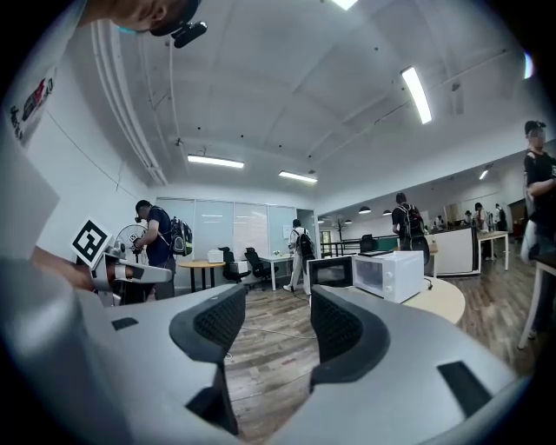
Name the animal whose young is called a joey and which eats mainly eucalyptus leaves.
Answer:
The koala
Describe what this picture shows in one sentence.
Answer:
A wide-angle view past a gripper's jaws shows a bright indoor workspace with a white microwave on a round table and several people standing around, some wearing backpacks.
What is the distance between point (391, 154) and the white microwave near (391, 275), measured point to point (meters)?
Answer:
3.91
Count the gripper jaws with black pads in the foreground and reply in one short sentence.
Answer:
There are two gripper jaws with black pads.
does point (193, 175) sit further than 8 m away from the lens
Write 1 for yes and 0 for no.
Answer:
0
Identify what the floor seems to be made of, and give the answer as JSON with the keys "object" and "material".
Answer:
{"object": "floor", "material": "wood or wood-look planks"}
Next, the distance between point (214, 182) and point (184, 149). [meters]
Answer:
1.29
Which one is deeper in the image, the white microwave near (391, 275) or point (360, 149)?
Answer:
point (360, 149)
